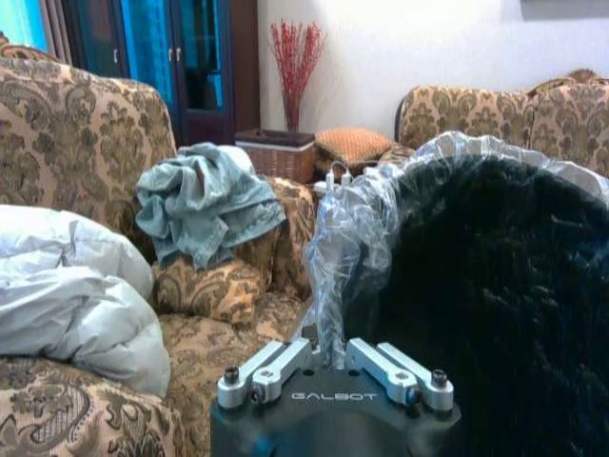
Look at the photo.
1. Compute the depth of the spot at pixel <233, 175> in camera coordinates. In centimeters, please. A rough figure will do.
Somewhere near 106 centimeters.
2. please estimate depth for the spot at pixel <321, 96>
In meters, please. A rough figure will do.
Around 2.42 meters.
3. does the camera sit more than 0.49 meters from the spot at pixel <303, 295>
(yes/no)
Yes.
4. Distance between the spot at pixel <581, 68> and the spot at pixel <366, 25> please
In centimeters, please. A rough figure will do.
It's about 136 centimeters.
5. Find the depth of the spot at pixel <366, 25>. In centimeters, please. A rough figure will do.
221 centimeters or so.
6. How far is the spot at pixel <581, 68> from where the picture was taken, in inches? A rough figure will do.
I'd estimate 75 inches.
